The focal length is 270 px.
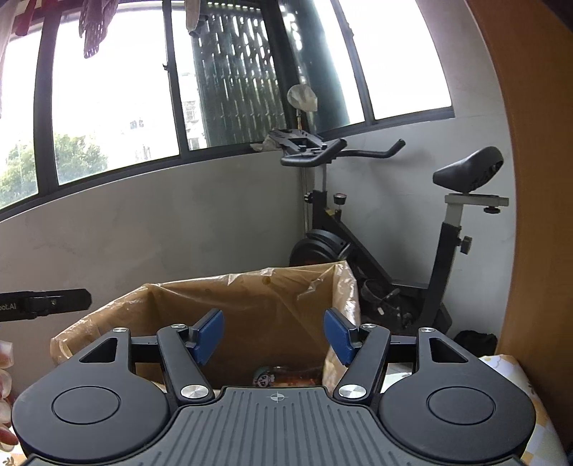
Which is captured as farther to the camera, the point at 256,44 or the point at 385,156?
the point at 256,44

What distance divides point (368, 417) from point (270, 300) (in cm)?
26.4

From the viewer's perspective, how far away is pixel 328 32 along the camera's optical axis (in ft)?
3.90

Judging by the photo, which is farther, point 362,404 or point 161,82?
point 161,82

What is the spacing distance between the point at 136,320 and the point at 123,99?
1.27m

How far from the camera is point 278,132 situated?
112.3 cm

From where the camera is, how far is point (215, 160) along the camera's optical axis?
122.4 centimetres

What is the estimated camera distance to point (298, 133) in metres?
1.15

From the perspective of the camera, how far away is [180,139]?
123.1cm

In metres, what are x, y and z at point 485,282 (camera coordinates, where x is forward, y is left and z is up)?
(0.815, -0.815, -0.128)

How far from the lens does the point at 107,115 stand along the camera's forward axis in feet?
3.31

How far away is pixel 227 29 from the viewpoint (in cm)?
133.2

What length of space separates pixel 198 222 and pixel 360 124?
0.97 metres

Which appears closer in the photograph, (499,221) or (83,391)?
(83,391)

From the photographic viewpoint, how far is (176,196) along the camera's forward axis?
1132mm

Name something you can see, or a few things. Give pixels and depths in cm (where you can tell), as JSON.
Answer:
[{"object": "wooden panel", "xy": [529, 179]}, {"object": "floral cloth", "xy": [509, 365]}, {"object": "box", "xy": [251, 297], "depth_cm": 31.6}, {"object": "packet", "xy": [265, 376], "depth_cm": 31.2}, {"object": "exercise bike", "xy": [359, 251], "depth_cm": 101.2}]

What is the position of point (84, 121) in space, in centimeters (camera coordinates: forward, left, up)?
(94.4, 95.7, 63.1)

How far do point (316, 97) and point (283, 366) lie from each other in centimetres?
157.8
